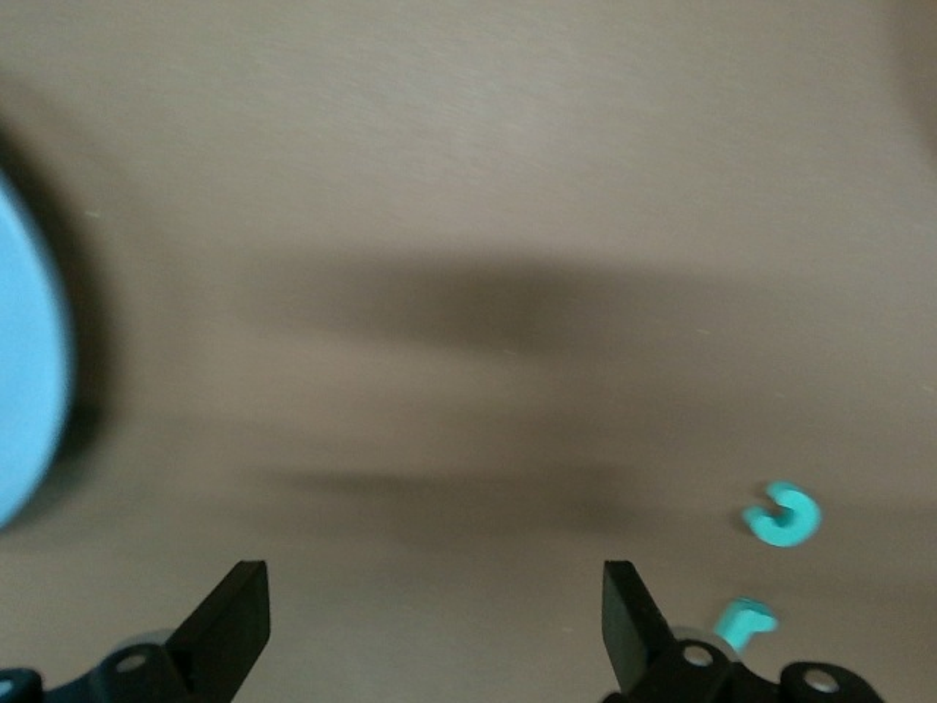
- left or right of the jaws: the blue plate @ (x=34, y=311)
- left
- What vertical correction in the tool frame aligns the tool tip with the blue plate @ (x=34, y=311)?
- up: 7.5 cm
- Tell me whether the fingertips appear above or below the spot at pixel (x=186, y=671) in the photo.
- above
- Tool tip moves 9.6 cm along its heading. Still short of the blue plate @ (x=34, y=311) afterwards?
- no
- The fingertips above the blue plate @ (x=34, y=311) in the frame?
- no
